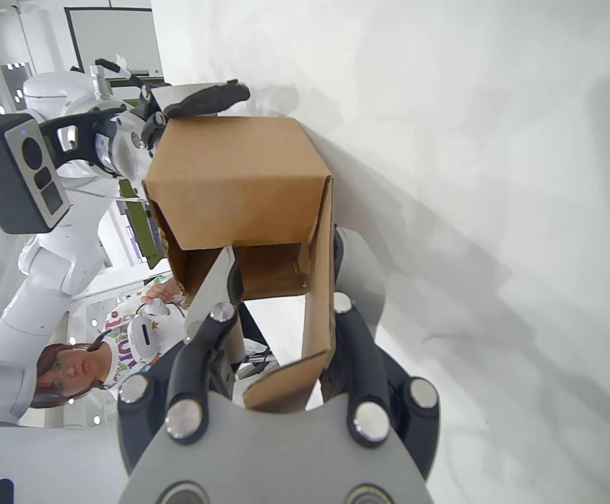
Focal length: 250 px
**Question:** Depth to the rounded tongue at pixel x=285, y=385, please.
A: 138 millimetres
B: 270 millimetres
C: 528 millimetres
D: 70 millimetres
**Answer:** D: 70 millimetres

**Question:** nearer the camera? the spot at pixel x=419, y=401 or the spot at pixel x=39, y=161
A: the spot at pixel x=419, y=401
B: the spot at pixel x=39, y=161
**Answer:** A: the spot at pixel x=419, y=401

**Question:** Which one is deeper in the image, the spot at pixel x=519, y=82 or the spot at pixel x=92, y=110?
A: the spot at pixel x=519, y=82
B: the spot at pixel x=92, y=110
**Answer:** B: the spot at pixel x=92, y=110

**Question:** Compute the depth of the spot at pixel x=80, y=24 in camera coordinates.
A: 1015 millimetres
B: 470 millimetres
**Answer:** A: 1015 millimetres

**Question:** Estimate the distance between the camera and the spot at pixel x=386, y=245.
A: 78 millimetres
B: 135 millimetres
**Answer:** B: 135 millimetres

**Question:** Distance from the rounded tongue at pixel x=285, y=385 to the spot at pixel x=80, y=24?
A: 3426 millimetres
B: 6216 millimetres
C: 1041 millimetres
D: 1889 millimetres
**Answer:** D: 1889 millimetres

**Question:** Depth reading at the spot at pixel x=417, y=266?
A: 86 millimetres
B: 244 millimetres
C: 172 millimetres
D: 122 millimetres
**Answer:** D: 122 millimetres

